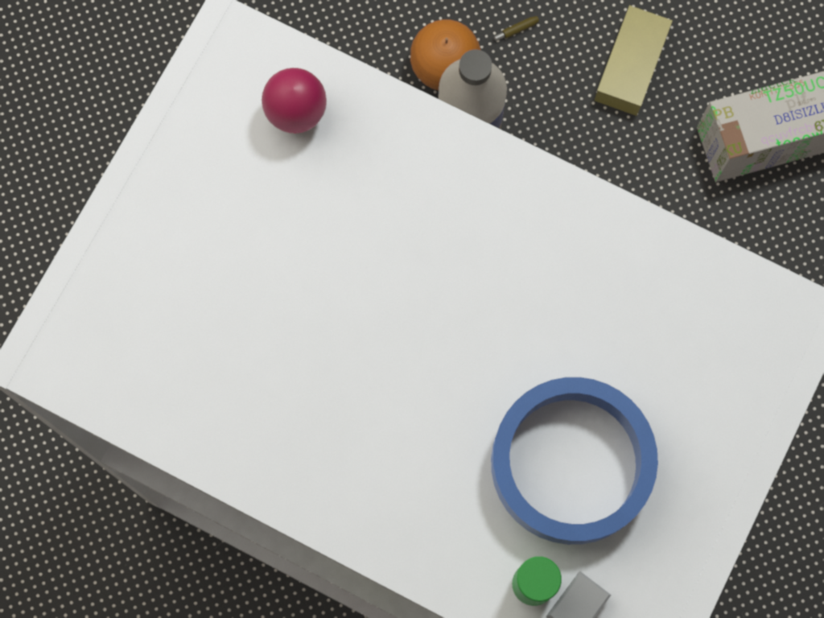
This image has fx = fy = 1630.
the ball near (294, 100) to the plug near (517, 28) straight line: 76.5 cm
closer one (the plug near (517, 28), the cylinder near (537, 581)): The cylinder
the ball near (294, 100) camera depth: 97.5 cm
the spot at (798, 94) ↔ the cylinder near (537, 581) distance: 85.5 cm
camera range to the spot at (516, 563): 95.1 cm
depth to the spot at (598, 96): 167.6 cm
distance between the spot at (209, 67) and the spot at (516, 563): 36.0 cm
